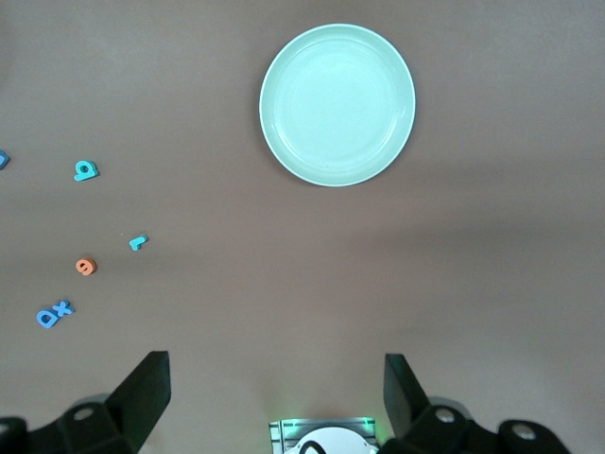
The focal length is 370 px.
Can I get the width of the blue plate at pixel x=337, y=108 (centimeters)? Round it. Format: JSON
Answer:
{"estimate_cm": 20}
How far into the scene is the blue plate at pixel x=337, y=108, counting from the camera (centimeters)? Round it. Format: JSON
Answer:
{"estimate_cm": 48}
